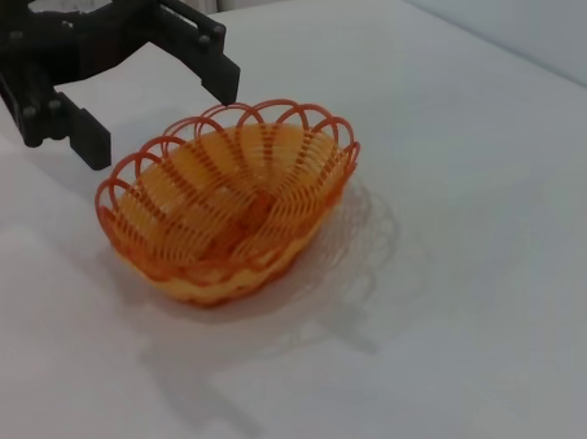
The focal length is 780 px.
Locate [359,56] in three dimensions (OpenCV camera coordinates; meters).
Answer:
(0.057, -0.141, 0.673)

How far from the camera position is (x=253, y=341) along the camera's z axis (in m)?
0.373

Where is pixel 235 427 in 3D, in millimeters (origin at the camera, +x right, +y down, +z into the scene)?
(-24, 86, 329)

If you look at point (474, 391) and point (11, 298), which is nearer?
point (474, 391)

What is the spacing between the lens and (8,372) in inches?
14.27

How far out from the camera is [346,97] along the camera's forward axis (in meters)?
0.601

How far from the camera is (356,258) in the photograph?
42.4 centimetres

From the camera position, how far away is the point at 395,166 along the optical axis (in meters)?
0.507

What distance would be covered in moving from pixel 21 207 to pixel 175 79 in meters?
0.206

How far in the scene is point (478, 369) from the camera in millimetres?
352

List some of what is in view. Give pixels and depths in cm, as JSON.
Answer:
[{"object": "basket", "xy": [236, 200], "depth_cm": 46.4}]

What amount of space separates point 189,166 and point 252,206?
0.044 meters

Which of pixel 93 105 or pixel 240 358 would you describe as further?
pixel 93 105

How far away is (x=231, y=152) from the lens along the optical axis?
0.471m

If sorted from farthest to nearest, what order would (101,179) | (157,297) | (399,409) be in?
(101,179) → (157,297) → (399,409)

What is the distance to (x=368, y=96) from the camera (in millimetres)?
601

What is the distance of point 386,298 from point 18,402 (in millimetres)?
177

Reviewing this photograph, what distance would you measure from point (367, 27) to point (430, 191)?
301 millimetres
